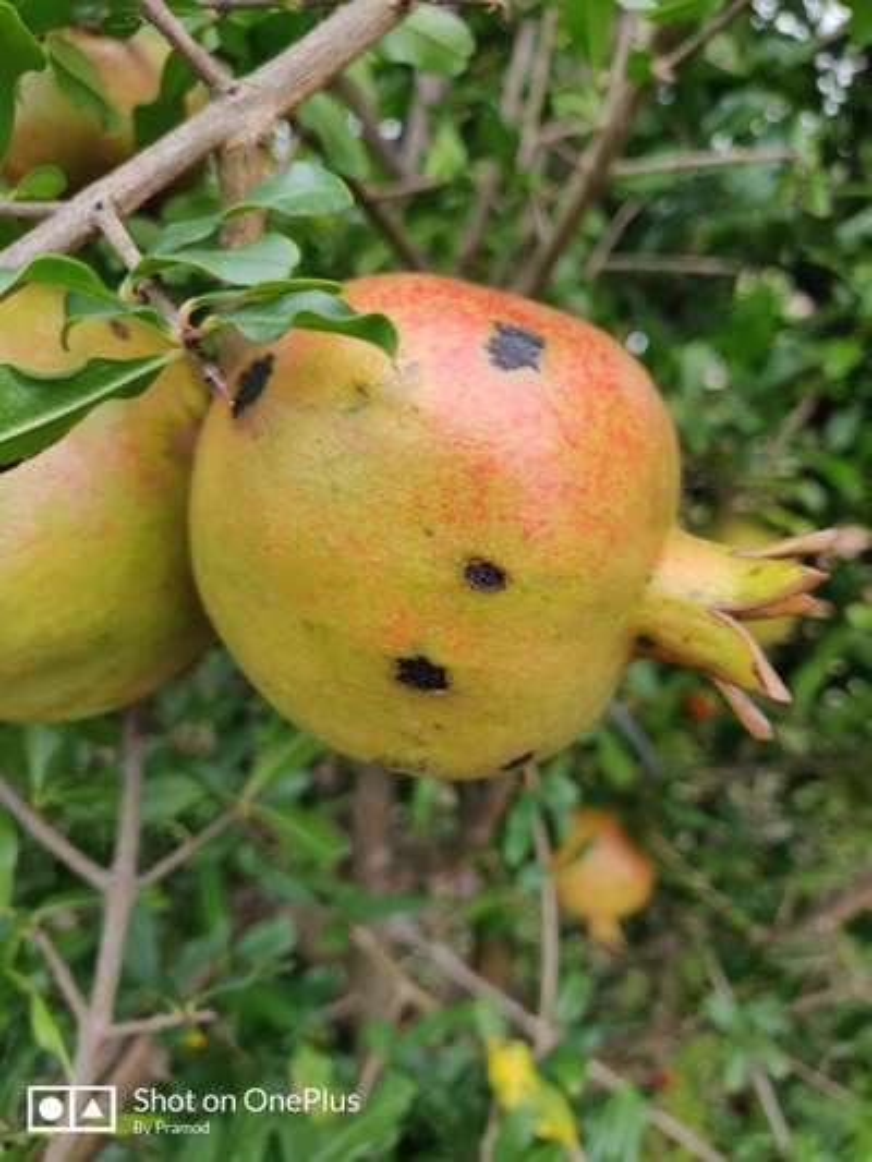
What's the camera's distance to the green leaf located at [308, 317]?
=> 31.7 centimetres.
Between the green leaf located at [308, 317] and the tree branch located at [589, 164], what's the distance?
=> 18.3 centimetres.
